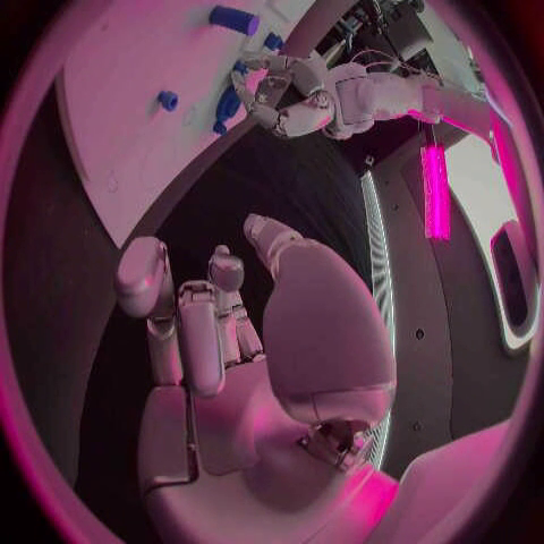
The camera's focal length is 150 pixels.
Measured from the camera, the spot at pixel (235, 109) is 0.205 meters away.
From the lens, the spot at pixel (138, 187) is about 0.133 meters away.
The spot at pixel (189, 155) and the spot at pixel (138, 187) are 0.111 meters apart.
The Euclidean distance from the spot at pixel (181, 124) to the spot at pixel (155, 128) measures 0.048 meters.
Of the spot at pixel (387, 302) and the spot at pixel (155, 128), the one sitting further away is the spot at pixel (387, 302).
